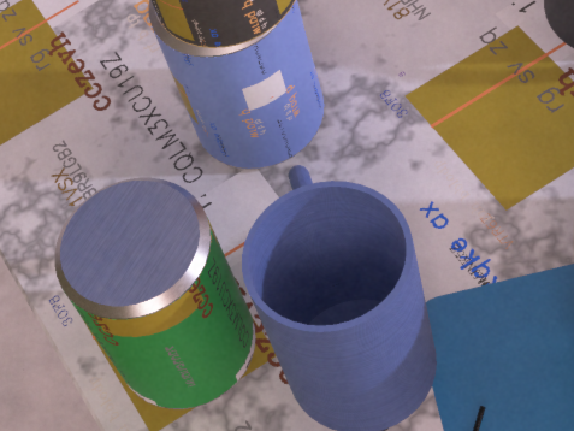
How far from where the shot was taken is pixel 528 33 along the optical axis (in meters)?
0.768

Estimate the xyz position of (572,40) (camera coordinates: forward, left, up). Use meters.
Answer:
(0.752, -0.155, 0.095)

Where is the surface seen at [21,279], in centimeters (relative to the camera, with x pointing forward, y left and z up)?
(74.4, 14.7, -3.6)

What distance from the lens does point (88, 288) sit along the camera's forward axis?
1.976 ft

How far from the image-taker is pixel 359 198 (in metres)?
0.606

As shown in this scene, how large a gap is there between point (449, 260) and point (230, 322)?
0.413ft

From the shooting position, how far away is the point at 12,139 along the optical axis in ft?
2.615

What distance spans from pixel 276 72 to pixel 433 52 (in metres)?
0.123

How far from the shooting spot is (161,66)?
0.804m

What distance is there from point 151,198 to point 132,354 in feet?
0.243

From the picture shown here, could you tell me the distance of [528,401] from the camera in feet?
2.145

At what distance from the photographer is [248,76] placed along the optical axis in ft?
2.232

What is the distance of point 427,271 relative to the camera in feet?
2.300

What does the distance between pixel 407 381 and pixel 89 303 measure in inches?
5.98
